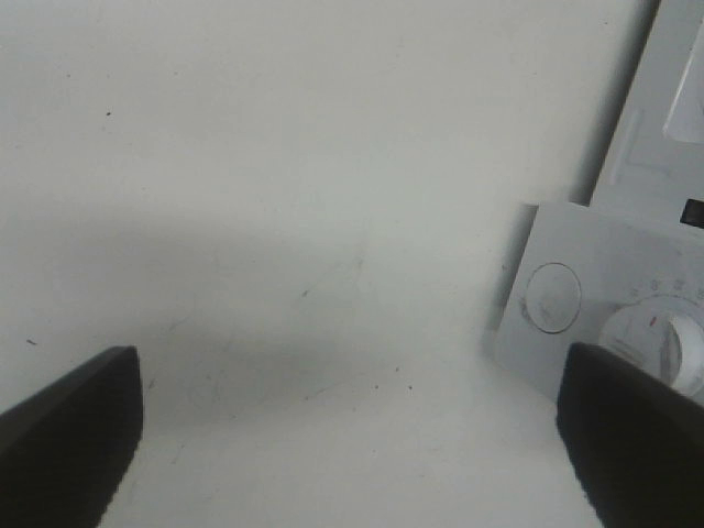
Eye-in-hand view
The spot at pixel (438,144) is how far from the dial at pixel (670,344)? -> 138 millimeters
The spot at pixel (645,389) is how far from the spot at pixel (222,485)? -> 243 millimeters
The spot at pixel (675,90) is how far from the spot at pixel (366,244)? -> 163 millimeters
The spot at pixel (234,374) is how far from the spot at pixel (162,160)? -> 109 millimeters
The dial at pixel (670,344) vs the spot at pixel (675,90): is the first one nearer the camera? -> yes
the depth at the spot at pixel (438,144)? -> 282 millimeters
